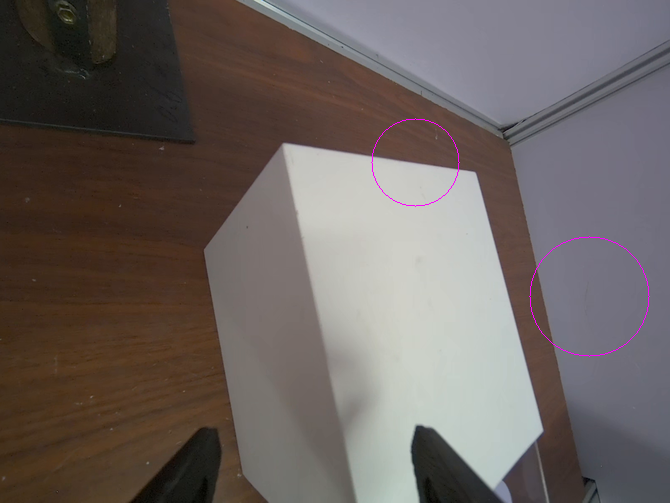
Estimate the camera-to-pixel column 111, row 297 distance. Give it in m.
around 0.177 metres
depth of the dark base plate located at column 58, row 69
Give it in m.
around 0.187 metres
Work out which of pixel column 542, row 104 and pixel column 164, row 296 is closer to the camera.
pixel column 164, row 296
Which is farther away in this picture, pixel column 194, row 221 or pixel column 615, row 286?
pixel column 615, row 286
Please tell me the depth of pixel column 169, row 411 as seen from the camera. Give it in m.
around 0.182 metres
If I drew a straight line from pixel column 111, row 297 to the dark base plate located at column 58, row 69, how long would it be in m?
around 0.153 metres
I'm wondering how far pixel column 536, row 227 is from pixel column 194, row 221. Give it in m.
around 0.717 metres
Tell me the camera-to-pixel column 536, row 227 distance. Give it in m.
around 0.669 metres
